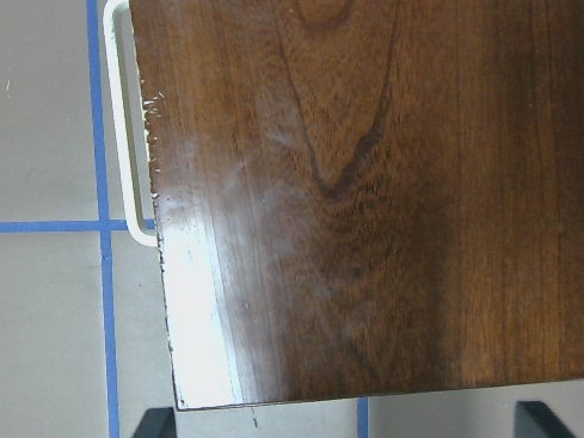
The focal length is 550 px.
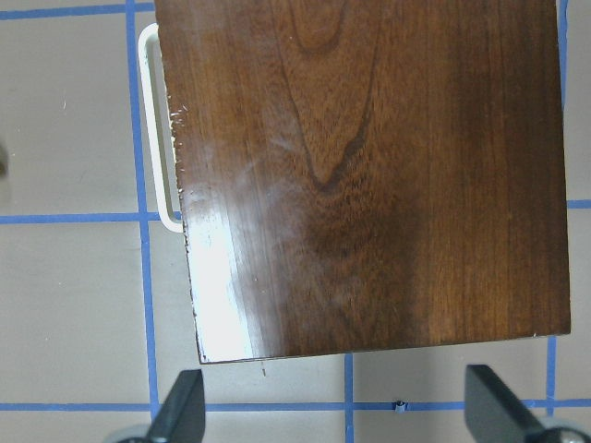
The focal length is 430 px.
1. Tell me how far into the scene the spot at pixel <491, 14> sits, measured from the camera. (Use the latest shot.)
27.7 centimetres
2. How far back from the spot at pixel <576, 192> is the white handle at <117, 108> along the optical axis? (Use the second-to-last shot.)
9.6 centimetres
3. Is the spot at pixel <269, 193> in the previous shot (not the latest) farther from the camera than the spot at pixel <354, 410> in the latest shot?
No
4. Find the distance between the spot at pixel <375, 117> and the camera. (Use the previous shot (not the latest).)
30.0 centimetres
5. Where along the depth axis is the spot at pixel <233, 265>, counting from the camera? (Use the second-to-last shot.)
31.0 centimetres
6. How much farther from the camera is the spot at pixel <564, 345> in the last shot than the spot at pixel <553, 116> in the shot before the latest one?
21.3 centimetres
